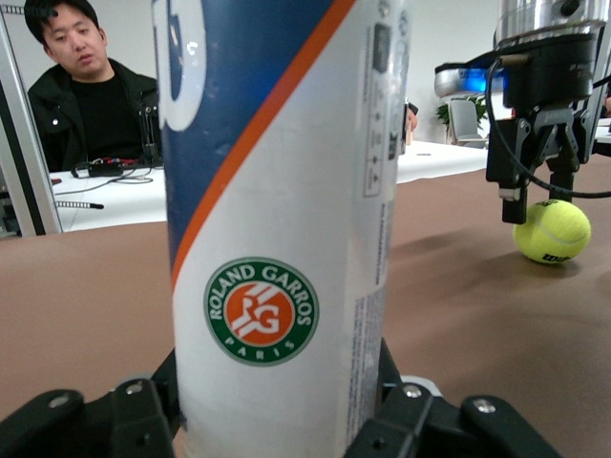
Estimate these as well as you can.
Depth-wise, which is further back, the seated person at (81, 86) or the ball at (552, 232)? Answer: the seated person
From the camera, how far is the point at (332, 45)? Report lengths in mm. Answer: 75 millimeters
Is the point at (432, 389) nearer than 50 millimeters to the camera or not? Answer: no
